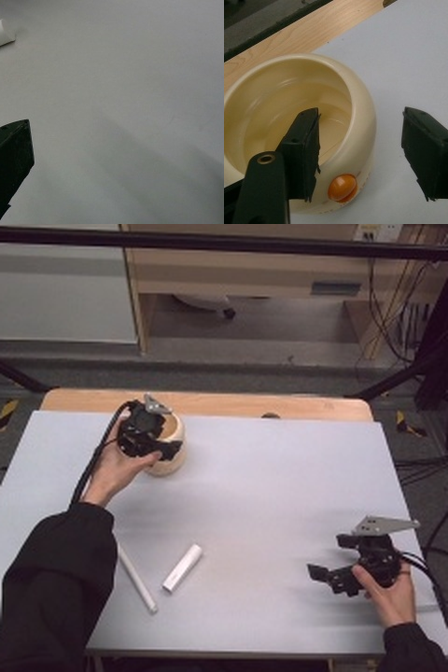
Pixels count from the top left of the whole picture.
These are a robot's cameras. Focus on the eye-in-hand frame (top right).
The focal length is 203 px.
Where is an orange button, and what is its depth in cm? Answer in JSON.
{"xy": [343, 187], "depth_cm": 9.9}
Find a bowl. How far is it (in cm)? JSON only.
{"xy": [258, 107], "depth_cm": 15.2}
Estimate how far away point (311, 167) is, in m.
0.078
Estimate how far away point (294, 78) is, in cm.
15.5
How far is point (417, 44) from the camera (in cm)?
25.7
